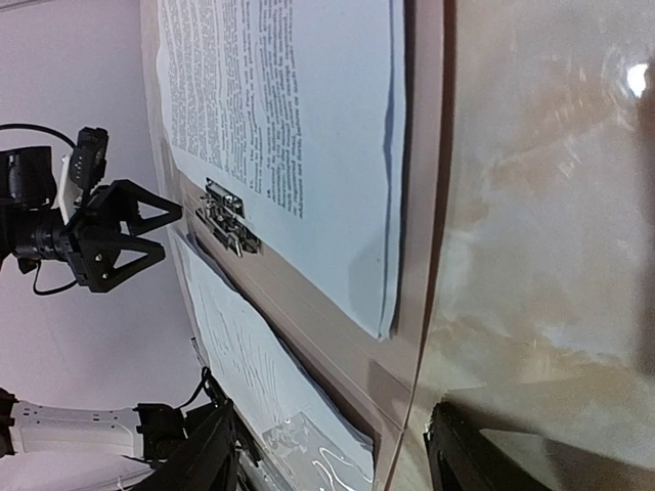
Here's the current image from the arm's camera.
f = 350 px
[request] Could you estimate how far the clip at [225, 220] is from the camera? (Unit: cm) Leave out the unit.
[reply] 21.9
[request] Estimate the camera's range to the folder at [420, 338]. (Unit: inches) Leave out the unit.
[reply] 3.7
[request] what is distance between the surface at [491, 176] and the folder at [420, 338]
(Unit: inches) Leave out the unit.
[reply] 2.0
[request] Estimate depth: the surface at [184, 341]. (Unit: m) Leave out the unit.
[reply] 0.651
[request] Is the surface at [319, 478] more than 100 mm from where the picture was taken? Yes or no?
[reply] Yes.
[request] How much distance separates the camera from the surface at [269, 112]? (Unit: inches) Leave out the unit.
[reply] 5.3
